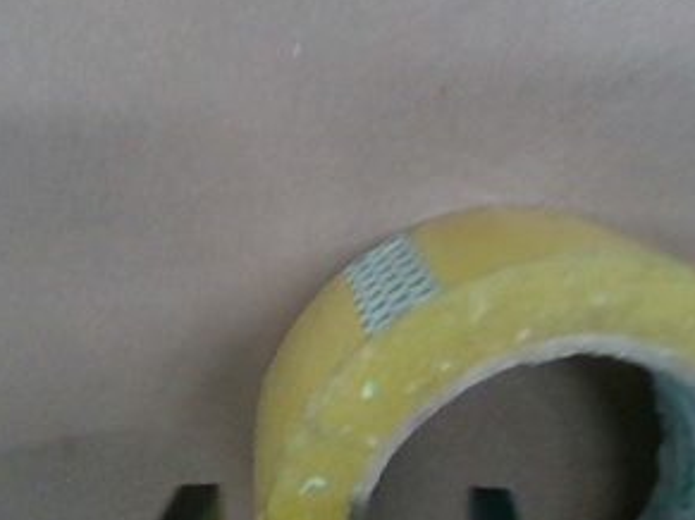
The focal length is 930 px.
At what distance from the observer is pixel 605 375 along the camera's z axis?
0.202m

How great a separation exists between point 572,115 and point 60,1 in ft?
0.332

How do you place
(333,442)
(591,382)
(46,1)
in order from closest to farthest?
(333,442)
(46,1)
(591,382)

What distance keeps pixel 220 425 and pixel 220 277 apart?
0.103 ft

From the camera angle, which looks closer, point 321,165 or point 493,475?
point 321,165

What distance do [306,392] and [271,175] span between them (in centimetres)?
4.8

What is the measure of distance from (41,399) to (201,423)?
0.032 meters

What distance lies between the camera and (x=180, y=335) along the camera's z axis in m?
0.190

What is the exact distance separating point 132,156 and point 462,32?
68 millimetres

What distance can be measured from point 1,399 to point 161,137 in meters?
0.061

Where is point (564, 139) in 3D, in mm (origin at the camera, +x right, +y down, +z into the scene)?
(45, -25, 187)

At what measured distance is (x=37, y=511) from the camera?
7.56 inches

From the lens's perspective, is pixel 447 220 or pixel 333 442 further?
pixel 447 220

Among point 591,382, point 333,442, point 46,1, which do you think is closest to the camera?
point 333,442

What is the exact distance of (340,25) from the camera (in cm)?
17.7

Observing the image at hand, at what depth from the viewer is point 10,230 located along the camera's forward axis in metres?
0.179

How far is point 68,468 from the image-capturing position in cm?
19.1

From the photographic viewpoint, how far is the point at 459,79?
0.182 meters

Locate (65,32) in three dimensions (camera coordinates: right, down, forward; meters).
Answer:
(-0.052, -0.042, 0.172)

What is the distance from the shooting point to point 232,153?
7.12 inches

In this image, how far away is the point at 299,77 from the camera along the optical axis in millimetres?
179

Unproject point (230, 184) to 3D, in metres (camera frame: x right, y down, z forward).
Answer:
(-0.023, -0.015, 0.182)

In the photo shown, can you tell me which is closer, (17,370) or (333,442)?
(333,442)
